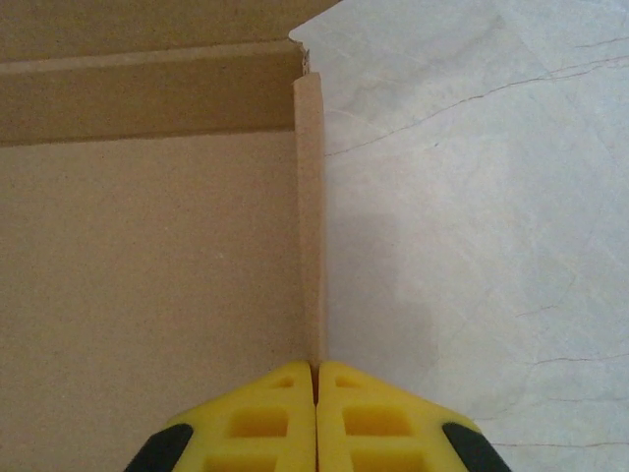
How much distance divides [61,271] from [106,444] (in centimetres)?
6.4

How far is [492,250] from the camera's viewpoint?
0.12 metres

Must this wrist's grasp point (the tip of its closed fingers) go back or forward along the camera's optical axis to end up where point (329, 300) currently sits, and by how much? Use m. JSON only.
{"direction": "forward", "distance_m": 0.037}

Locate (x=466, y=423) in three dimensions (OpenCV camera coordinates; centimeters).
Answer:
(2.6, 3.1, 6.4)

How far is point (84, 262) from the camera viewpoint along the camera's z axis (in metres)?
0.14

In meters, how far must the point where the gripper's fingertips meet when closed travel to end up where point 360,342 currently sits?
0.04

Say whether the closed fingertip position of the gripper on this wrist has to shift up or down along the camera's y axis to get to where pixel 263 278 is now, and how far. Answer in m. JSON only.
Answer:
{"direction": "up", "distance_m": 0.021}

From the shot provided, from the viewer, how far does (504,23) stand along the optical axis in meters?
0.13

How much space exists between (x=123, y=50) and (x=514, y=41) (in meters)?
0.12

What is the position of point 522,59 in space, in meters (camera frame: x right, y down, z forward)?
(0.069, -0.058, 0.125)

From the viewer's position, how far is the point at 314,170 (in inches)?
3.61

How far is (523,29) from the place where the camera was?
12.5 centimetres

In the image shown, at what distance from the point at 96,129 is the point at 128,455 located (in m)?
0.12

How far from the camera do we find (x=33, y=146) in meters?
0.14

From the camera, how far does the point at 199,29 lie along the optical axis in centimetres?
9.6

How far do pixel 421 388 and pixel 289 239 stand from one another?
0.07 metres

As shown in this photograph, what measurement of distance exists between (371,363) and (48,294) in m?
0.12

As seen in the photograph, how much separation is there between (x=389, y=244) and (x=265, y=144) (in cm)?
5.4

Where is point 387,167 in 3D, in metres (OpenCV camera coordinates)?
(0.026, -0.023, 0.129)

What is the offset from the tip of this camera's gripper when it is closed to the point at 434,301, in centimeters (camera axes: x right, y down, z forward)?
(3.9, -1.4, 3.3)

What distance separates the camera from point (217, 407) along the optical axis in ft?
0.23

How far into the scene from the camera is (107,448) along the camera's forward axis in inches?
5.32
